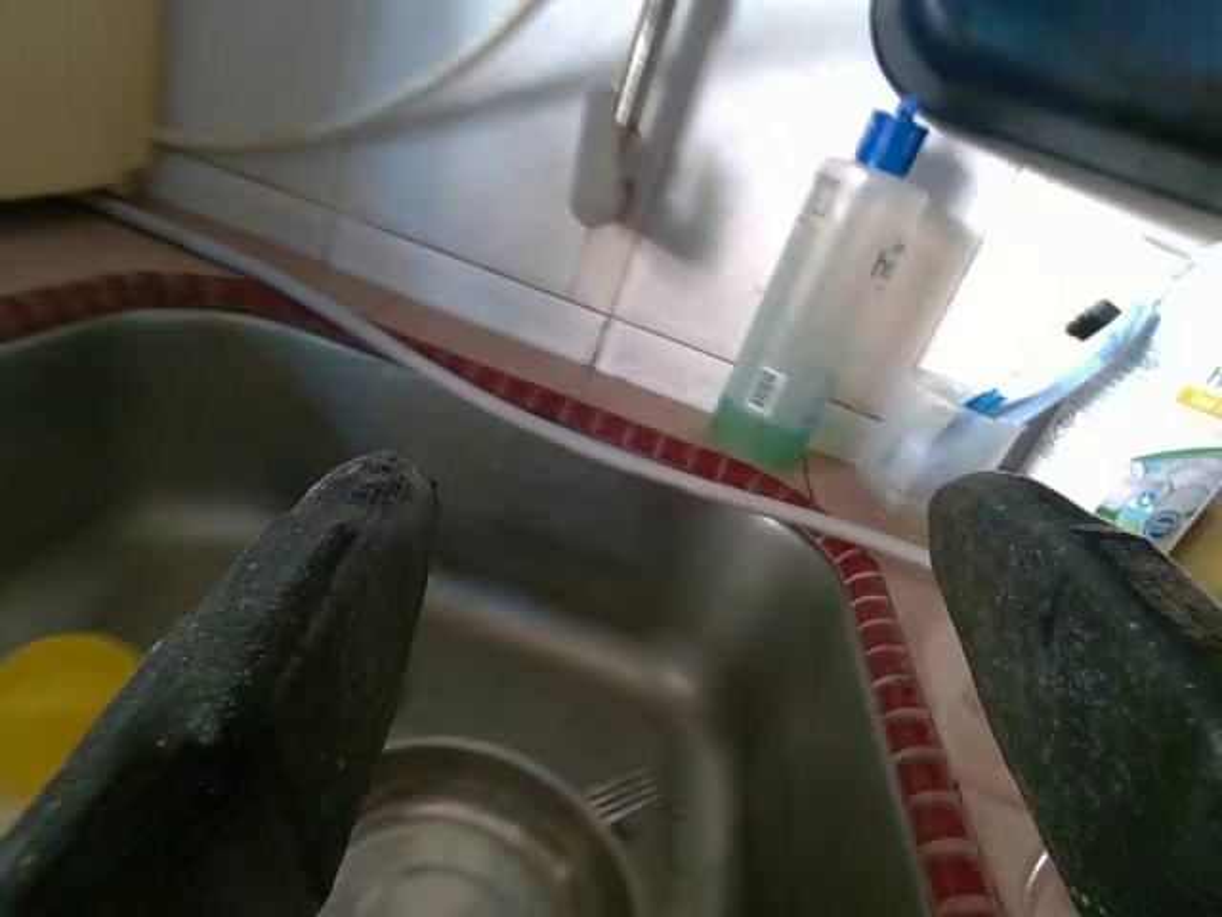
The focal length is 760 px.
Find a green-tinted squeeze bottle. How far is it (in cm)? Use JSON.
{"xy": [812, 316], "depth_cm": 42.7}
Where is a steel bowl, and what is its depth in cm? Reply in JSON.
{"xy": [487, 841], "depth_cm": 36.5}
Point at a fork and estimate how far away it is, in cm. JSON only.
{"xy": [611, 791], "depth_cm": 40.7}
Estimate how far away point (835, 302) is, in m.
0.42
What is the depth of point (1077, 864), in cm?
7.0
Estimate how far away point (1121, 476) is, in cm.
41.3
